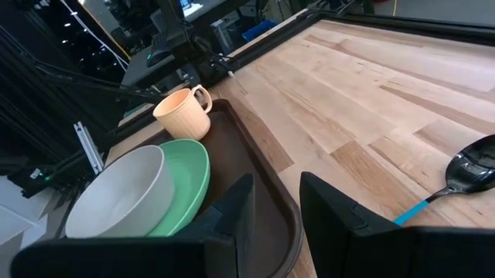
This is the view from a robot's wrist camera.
Question: To line the hand up with the blue handle at pixel <413, 211>, how far left or right, and how far up or down (millimetres)? Roughly is fine.
Answer: 142 millimeters right; 90 millimeters down

Question: Please report the distance between the lens and the cup. Use millimetres. Roughly is fine.
Answer: approx. 474 millimeters

Question: Forward gap along the tool axis between gripper tips and the blue handle at pixel <413, 211> (millimetres)? Roughly is fine.
Answer: approx. 100 millimeters

